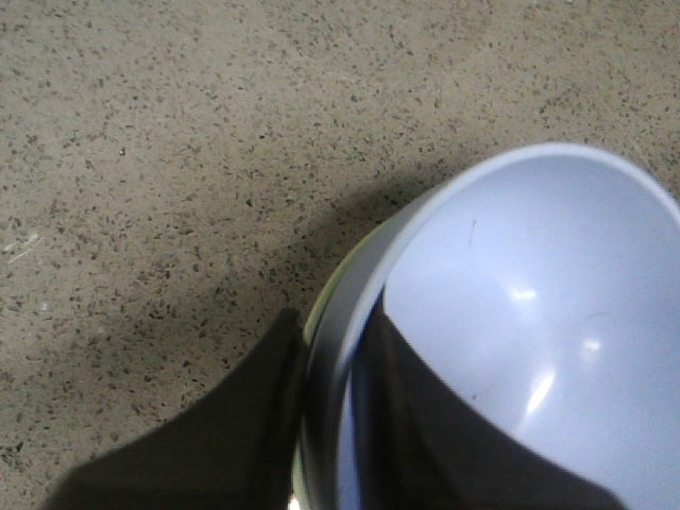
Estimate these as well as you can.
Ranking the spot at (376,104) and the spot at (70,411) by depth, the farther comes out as the spot at (376,104).
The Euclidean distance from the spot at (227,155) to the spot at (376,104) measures 0.069 m.
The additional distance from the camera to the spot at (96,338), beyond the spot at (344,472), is 0.046 m.
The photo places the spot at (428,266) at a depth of 0.169 m.
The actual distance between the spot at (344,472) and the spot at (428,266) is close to 0.066 m.
